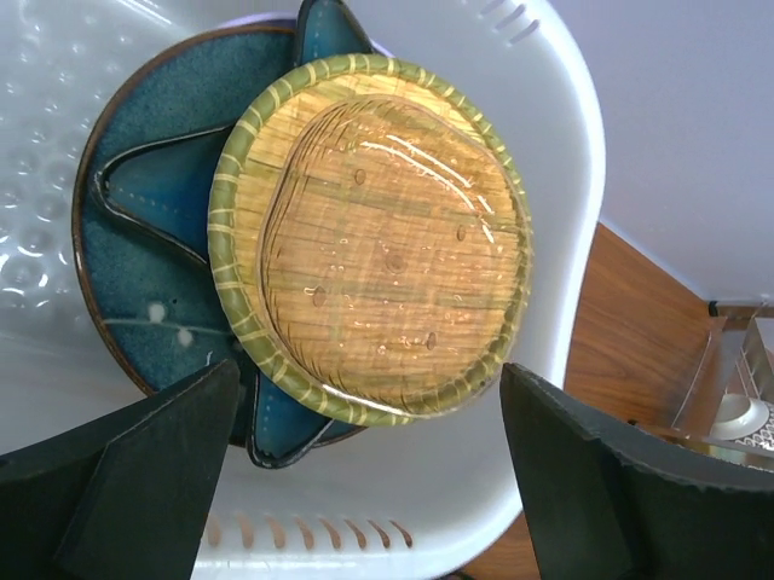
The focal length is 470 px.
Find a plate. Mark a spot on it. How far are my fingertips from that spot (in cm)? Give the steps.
Where the fingertips would meet: at (368, 371), depth ≈ 14.8 cm
Plate: at (376, 242), depth ≈ 23.7 cm
Ahead = object depth − fingertip depth = 23.7 − 14.8 = 8.9 cm
Right of the fingertips ≈ -0.1 cm
Down from the fingertips ≈ -5.0 cm
Total distance = √(ahead² + right² + down²) = √(8.9² + (-0.1)² + (-5.0)²) = 10.2 cm
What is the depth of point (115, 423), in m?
0.093
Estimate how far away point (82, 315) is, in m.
0.254
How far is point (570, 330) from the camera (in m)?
0.267
